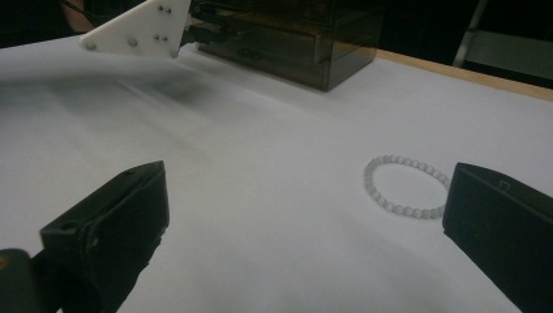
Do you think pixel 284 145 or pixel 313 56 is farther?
pixel 313 56

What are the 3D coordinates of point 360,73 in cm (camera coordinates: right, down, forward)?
(11.0, -10.7, 36.7)

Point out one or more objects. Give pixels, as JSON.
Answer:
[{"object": "bead bracelet", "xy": [408, 187]}]

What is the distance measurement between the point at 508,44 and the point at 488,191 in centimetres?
167.0

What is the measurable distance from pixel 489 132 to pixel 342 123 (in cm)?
13.8

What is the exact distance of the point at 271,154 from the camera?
0.24 meters

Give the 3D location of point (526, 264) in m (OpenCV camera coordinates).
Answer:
(0.059, 0.026, 0.067)

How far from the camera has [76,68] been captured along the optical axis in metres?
0.38

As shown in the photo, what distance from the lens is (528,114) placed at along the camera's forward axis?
11.44 inches

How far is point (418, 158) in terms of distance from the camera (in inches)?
9.23

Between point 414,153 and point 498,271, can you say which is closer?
point 498,271

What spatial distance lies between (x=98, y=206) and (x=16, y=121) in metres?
0.31

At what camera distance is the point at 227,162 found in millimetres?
229

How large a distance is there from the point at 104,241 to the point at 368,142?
0.23m

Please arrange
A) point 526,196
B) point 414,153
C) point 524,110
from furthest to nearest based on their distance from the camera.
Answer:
1. point 524,110
2. point 414,153
3. point 526,196

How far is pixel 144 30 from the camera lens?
20.6cm

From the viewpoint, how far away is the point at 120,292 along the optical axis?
2.60 inches

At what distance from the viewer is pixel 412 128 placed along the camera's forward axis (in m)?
0.27
